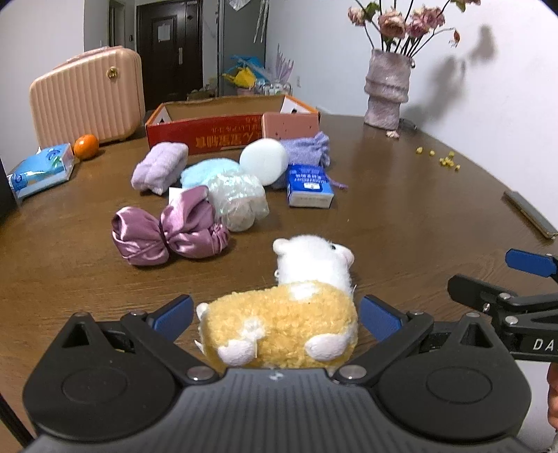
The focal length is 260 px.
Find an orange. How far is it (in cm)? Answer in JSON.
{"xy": [86, 147], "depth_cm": 43.3}
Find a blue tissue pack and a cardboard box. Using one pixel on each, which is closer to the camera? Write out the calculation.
Blue tissue pack: at (309, 189), depth ~ 30.9 cm
Cardboard box: at (227, 121), depth ~ 42.2 cm
Depths: 30.9 < 42.2
Answer: blue tissue pack
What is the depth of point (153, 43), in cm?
322.4
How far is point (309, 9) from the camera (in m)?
1.33
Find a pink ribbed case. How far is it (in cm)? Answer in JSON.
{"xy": [93, 93], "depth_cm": 42.2}
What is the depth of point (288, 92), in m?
1.94
